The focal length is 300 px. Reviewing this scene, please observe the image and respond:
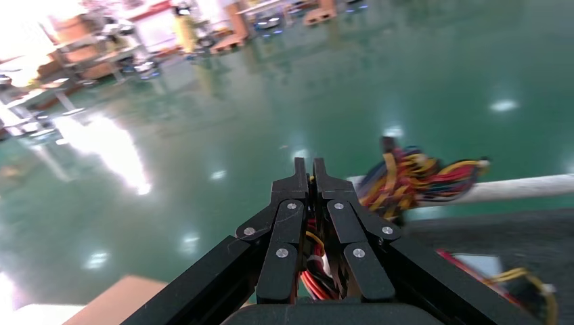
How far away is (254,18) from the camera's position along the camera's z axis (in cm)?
608.9

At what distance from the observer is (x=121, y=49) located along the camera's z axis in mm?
6071

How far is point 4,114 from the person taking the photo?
14.358 feet

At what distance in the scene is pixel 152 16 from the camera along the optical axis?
19.607 feet

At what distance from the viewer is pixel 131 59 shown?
6168 millimetres

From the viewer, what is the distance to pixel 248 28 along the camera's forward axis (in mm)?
6054

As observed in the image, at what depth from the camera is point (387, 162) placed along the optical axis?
24.5cm

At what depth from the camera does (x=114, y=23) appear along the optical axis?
5.866 meters

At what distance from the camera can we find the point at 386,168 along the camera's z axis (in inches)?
9.61
